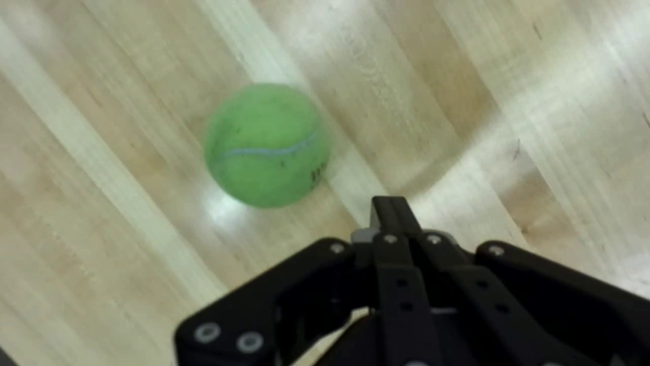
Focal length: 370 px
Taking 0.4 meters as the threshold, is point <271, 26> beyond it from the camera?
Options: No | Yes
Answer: No
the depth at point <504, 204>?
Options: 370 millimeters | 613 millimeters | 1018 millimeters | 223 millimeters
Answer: 223 millimeters
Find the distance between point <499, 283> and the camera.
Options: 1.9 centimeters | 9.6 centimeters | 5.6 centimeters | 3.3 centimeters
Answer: 9.6 centimeters
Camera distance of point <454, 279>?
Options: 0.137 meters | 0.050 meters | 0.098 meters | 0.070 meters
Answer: 0.098 meters
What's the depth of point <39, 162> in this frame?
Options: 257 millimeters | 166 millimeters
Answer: 257 millimeters
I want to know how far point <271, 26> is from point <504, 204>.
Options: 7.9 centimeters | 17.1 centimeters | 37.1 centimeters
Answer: 17.1 centimeters
